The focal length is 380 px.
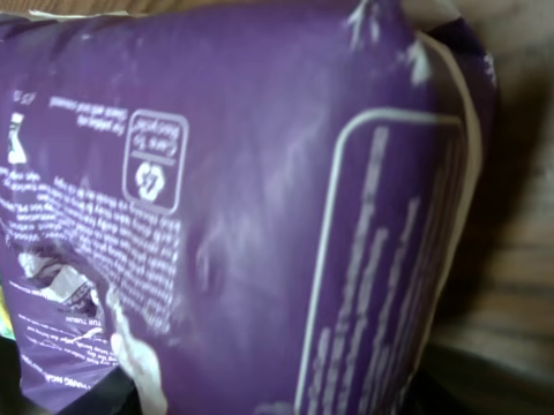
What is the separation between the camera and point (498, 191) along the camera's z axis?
0.071m

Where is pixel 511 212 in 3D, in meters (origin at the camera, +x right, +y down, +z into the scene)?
(0.044, 0.001, 0.071)

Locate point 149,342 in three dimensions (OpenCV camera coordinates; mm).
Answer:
(-22, 23, 64)

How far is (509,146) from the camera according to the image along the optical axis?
68 millimetres

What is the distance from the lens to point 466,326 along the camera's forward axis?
82 millimetres

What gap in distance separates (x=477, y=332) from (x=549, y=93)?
0.049 metres

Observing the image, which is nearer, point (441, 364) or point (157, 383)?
point (157, 383)

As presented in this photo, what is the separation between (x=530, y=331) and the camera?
0.073 metres

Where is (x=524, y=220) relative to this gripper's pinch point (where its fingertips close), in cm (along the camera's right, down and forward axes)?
(4.8, -3.2, -2.5)

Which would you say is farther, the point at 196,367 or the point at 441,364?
the point at 441,364

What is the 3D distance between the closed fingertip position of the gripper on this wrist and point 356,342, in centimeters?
4.6

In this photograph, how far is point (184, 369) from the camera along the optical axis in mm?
61

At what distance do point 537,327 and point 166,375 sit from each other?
7.0 centimetres

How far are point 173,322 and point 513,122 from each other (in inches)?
2.69

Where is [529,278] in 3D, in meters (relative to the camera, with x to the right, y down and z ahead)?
(0.048, 0.013, 0.071)

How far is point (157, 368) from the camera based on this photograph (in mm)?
64

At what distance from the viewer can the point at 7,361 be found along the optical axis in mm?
549

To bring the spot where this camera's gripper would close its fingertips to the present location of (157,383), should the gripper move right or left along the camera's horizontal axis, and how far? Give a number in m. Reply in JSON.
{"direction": "left", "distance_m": 0.019}

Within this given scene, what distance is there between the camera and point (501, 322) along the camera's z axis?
0.077 metres

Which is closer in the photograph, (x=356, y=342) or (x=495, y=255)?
(x=356, y=342)

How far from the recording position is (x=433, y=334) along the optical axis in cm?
8.8

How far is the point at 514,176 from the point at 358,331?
43 mm
